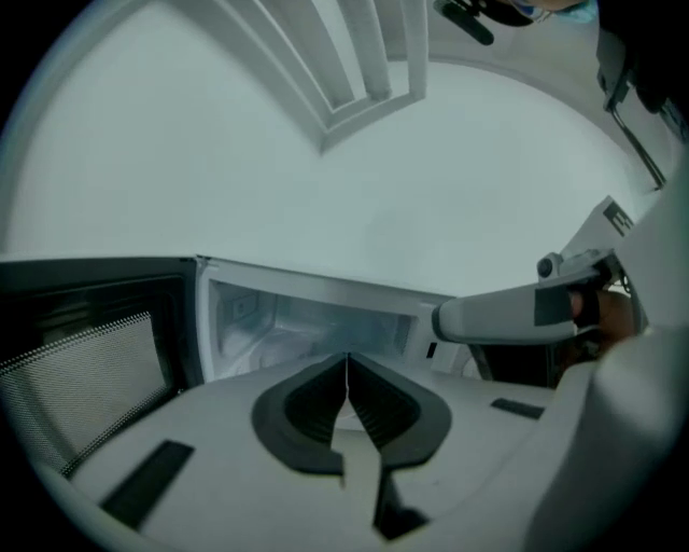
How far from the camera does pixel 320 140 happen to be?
2.369 ft

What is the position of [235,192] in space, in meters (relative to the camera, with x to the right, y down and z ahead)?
(-0.319, -0.228, 0.379)

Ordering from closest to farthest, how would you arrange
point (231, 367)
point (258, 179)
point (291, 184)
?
1. point (231, 367)
2. point (258, 179)
3. point (291, 184)

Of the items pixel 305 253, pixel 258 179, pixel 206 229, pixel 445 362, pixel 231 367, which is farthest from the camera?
pixel 305 253

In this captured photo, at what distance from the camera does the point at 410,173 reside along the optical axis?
63.8cm

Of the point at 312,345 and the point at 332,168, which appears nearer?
the point at 312,345

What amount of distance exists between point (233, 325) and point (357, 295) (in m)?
0.269

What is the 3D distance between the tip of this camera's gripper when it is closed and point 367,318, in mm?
325

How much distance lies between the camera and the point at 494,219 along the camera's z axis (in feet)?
1.808

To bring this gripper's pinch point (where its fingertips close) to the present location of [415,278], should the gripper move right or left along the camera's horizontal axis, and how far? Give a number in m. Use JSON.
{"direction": "right", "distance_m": 0.269}

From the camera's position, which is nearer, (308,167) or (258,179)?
(258,179)

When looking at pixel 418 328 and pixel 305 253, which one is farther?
pixel 305 253

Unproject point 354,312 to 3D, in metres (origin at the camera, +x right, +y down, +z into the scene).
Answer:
(0.018, 0.105, 0.429)

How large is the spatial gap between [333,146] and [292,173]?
1.024 ft

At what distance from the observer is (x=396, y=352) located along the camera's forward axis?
0.723ft

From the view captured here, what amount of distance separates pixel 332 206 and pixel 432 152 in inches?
21.44

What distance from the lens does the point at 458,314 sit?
0.244 ft

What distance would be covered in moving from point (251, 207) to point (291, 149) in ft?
1.062

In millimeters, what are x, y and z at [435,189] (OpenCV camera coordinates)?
(380, -366, 616)

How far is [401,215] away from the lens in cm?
65.5

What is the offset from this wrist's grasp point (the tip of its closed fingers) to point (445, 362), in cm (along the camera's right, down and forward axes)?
(11.8, 6.3, 6.7)

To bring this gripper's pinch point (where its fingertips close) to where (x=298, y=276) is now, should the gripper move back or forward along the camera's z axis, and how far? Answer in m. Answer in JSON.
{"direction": "forward", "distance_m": 0.065}

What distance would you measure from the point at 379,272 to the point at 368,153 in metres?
0.572

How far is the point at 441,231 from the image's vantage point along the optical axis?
2.022ft

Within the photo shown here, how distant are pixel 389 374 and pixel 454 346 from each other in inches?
6.06

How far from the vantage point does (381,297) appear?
7.01 inches

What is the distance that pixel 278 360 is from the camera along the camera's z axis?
283 mm
